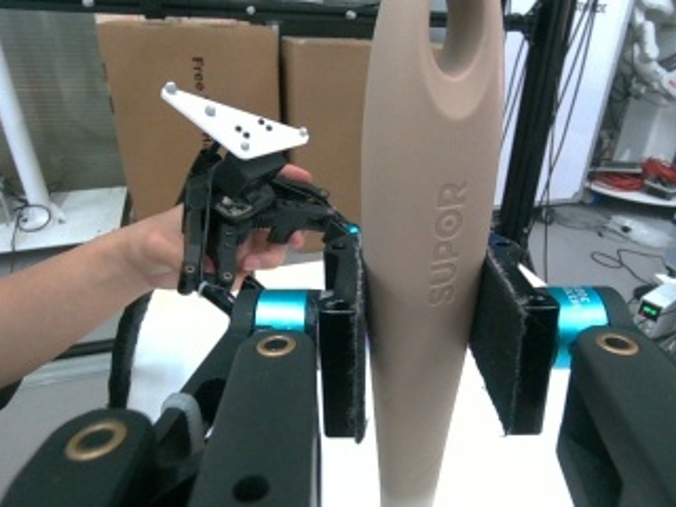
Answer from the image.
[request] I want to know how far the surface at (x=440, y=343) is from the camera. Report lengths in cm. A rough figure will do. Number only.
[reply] 10
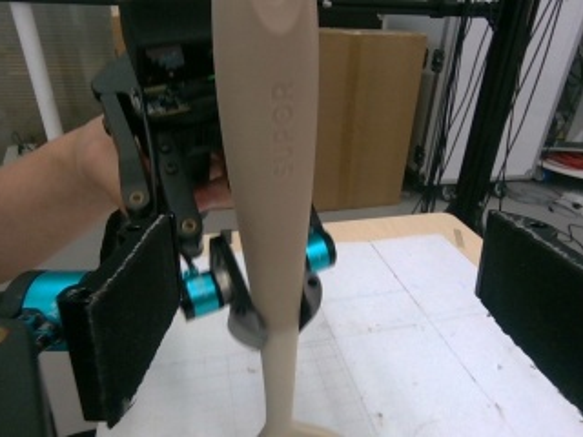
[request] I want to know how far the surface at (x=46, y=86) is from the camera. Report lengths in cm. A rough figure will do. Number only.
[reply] 241
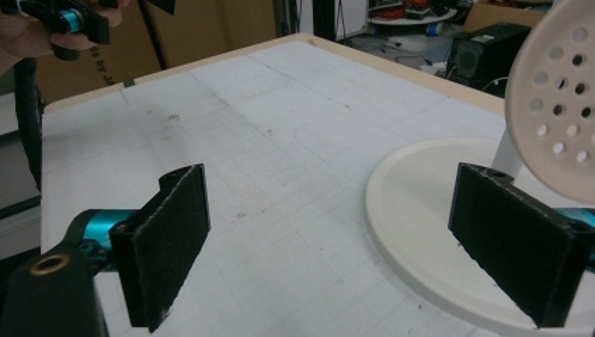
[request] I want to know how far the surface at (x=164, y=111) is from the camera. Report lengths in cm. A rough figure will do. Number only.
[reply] 46
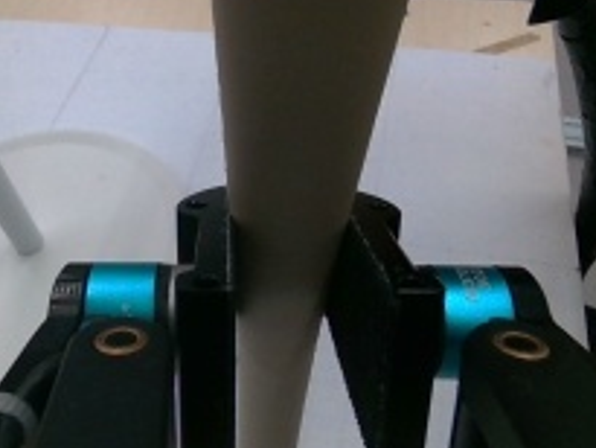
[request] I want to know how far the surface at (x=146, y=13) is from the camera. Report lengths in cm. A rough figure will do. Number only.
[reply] 57
